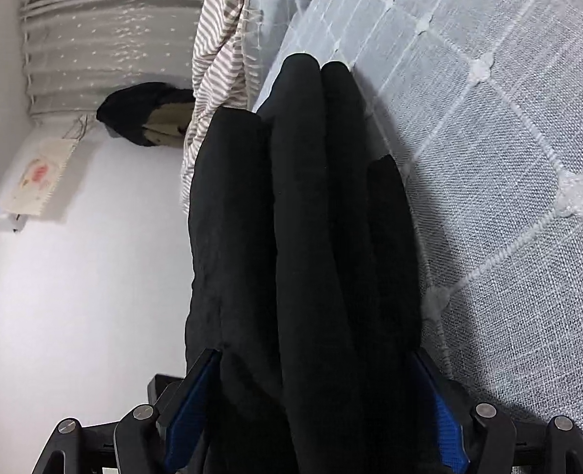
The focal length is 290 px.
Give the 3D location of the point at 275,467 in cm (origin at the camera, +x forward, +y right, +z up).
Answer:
(7.7, -0.7, -7.7)

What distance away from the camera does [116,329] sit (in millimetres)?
1360

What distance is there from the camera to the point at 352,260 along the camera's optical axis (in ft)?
0.36

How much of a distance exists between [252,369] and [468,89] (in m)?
0.14

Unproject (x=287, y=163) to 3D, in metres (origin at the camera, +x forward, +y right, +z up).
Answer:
(0.118, -0.002, 0.030)

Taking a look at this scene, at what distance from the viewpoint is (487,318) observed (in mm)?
83

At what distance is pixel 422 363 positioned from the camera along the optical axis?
9.2cm

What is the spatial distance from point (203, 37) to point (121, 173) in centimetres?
168.6

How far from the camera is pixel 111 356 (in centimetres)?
126.8

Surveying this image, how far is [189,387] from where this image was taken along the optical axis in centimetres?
8.5

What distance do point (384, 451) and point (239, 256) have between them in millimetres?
92

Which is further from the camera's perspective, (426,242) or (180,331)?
(180,331)

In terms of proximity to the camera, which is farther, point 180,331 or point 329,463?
point 180,331

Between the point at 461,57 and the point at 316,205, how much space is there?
101 millimetres

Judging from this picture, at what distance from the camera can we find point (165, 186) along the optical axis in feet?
6.64

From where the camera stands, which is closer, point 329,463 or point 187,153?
point 329,463

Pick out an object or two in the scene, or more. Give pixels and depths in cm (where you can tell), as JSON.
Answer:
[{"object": "curtain", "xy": [113, 35]}, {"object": "bedspread", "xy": [552, 178], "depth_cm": 6.4}, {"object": "small paper card", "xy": [42, 178]}]

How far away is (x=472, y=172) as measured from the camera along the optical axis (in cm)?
9.8
